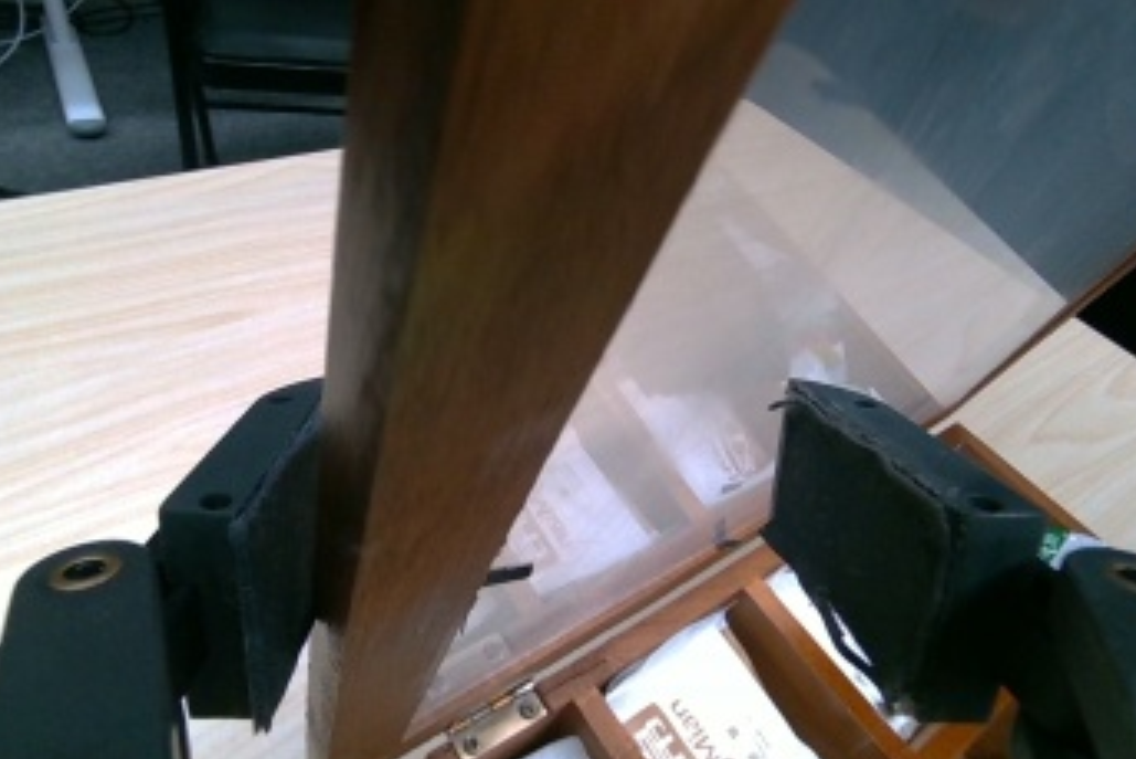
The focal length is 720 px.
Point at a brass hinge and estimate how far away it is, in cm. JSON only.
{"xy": [515, 710], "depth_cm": 17.2}
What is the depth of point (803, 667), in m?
0.194
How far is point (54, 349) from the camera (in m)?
0.281
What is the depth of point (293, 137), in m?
1.518
